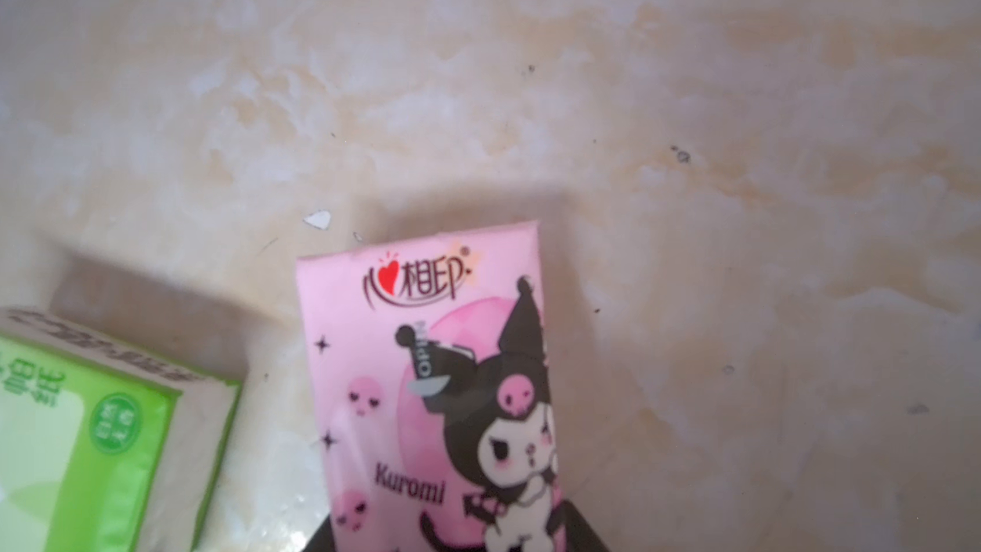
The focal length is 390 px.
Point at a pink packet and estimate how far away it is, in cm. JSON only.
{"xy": [431, 422], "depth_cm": 7.1}
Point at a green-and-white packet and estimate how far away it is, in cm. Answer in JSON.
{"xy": [26, 470], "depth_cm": 8.5}
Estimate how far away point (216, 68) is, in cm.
11.8
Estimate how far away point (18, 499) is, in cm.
8.5
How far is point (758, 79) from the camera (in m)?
0.10
